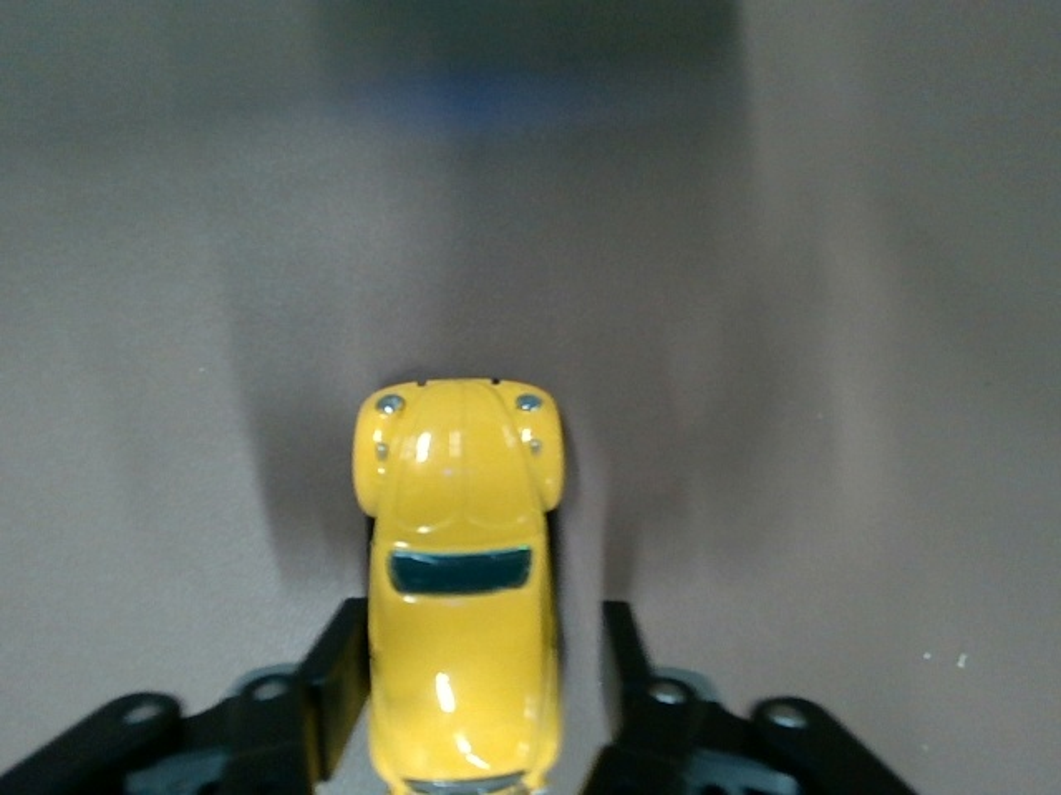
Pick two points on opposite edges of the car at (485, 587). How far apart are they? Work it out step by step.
Physical span ≈ 4.1 cm
Opposite edges: (368, 587), (552, 587)
Span in the image = 552 - 368 = 184 px
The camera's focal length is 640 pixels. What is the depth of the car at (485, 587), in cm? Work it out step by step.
Depth = focal length · physical span / span in the image = 640 · 4.1 / 184 = 14.3 cm
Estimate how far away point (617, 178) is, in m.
0.16
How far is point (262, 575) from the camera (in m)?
0.16
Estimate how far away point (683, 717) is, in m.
0.11
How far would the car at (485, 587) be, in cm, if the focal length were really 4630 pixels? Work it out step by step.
Depth = focal length · physical span / span in the image = 4630 · 4.1 / 184 = 103.2 cm
